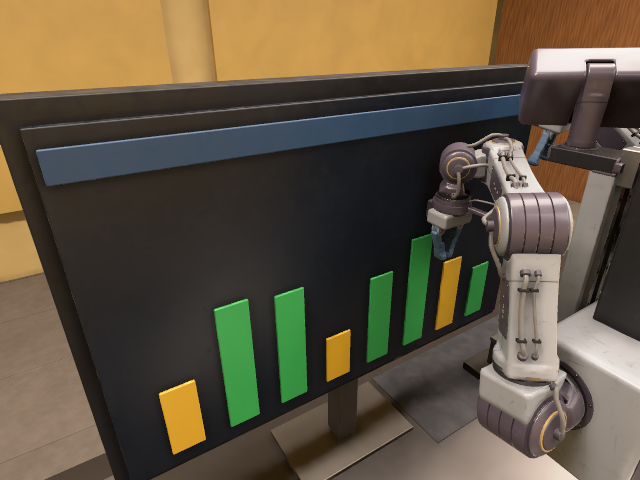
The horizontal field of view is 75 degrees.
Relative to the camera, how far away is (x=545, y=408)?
53.4 cm

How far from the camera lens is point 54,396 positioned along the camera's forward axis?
2102mm

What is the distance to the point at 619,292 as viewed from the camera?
1.951 feet

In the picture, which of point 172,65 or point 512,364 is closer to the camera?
point 512,364

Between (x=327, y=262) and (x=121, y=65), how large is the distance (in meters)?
2.94

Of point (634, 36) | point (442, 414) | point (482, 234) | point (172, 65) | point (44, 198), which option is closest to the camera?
point (44, 198)

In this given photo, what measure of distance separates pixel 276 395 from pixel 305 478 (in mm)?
262

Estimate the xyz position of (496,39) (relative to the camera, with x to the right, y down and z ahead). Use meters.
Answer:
(2.101, -2.387, 4.960)

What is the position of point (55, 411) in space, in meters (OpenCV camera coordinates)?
(-1.280, 0.830, 2.016)

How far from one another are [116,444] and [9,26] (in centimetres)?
298.2

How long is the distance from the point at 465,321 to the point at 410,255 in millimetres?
327

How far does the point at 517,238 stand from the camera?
0.51m

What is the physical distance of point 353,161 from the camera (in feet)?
2.20

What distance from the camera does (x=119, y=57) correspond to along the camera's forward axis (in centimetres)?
292.6

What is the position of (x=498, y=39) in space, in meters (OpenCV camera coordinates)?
(2.066, -2.320, 4.821)

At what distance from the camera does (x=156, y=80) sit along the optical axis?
3102mm

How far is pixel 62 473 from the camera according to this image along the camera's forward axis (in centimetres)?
92.6

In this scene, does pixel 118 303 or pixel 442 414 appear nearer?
pixel 118 303

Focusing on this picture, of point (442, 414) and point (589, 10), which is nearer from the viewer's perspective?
point (442, 414)

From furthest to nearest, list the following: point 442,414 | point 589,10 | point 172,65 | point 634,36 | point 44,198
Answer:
point 589,10, point 634,36, point 172,65, point 442,414, point 44,198

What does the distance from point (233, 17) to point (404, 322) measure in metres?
3.13

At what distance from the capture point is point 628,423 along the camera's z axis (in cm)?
53.3

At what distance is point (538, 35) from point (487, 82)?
14.941 ft
